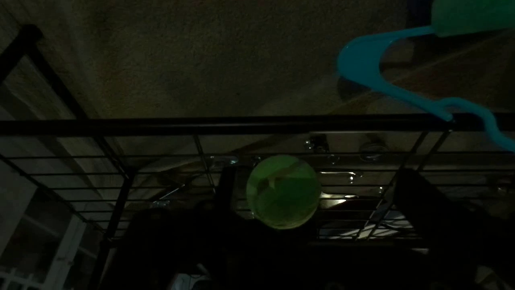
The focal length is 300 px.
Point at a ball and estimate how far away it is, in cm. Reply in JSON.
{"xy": [283, 192], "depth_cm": 22.8}
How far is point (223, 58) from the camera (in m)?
0.336
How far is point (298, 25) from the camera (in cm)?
30.3
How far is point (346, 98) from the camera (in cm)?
35.0
